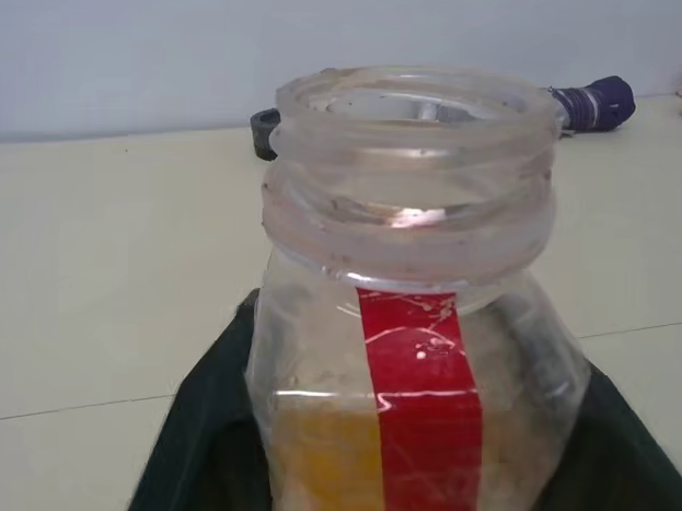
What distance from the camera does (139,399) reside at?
203 mm

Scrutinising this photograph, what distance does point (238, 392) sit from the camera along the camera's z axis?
0.208 feet

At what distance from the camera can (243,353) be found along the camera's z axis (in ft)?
0.228

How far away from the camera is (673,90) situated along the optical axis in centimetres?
56.5

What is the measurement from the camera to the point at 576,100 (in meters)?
0.443

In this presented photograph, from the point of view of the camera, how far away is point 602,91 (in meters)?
0.448

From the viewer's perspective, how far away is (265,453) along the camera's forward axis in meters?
0.063

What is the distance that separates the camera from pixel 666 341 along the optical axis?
0.226 m

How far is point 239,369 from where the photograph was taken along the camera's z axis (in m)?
0.067
